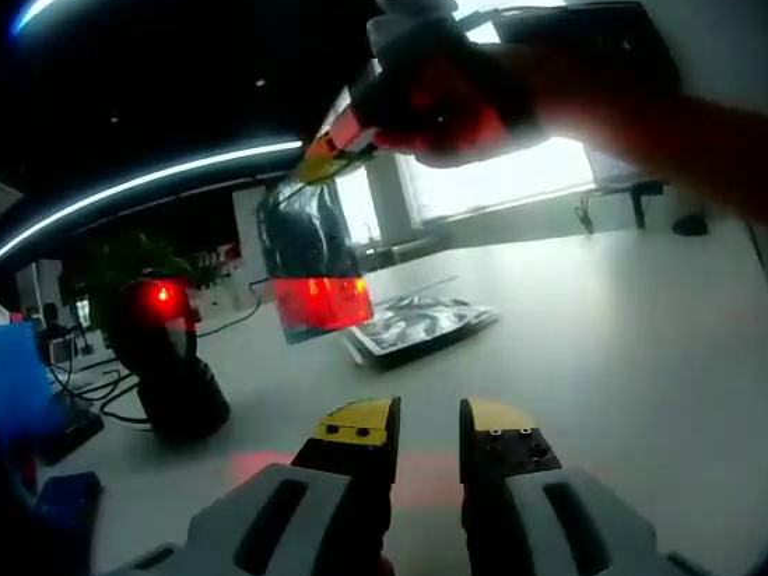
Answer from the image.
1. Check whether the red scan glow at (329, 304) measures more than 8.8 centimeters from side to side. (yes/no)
No.
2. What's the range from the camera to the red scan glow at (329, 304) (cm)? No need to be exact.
25 centimeters.
